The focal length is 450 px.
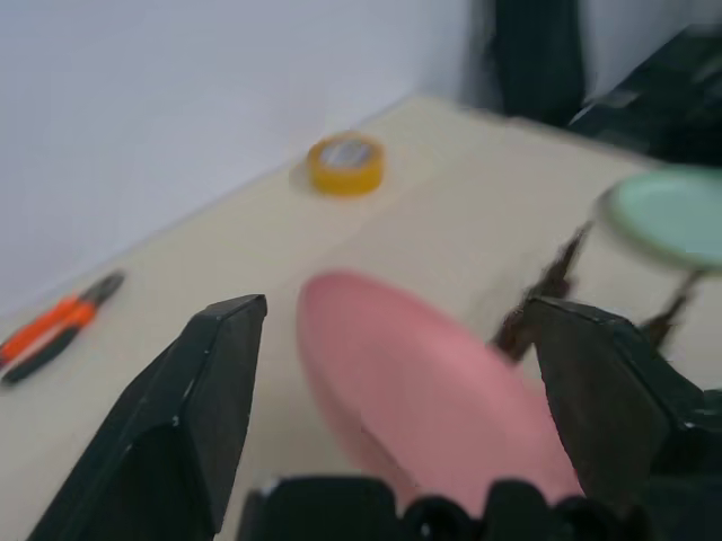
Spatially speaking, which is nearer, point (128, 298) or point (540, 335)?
point (540, 335)

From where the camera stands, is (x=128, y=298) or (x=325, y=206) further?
(x=325, y=206)

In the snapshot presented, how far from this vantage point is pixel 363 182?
1.934ft

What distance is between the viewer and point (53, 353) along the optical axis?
16.62 inches

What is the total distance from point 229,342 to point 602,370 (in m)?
0.063

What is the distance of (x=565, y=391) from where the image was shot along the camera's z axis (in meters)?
0.086

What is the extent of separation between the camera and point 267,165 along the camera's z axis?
0.648 m

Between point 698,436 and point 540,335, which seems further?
point 540,335

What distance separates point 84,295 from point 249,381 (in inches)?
18.54

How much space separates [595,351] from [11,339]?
0.528m

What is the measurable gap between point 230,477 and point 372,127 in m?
0.710

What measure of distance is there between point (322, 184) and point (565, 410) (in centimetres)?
54.1

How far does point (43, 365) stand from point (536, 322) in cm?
47.4

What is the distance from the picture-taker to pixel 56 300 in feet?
1.598

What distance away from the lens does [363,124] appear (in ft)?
2.435

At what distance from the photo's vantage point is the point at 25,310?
476 millimetres

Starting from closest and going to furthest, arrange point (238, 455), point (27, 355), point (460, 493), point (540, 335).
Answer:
point (238, 455) < point (540, 335) < point (460, 493) < point (27, 355)

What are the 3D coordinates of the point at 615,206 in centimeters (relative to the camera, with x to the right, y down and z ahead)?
(31.8, -8.2, 55.3)

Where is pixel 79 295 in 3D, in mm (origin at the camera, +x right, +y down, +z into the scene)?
(-304, 26, 473)

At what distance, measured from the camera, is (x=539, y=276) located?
1.530ft

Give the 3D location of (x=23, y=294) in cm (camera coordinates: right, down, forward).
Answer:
(-36.5, 2.5, 47.3)

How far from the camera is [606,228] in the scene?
0.528 metres

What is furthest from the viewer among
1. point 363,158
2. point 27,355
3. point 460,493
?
point 363,158
